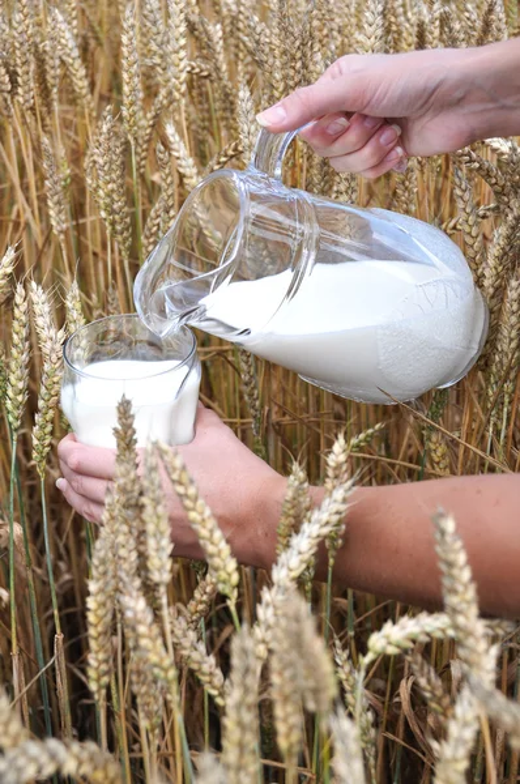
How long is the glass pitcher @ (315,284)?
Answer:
~20.9 centimetres
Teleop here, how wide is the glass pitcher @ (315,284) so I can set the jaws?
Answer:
~10.6 centimetres
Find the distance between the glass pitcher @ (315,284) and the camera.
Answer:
~88.4 centimetres
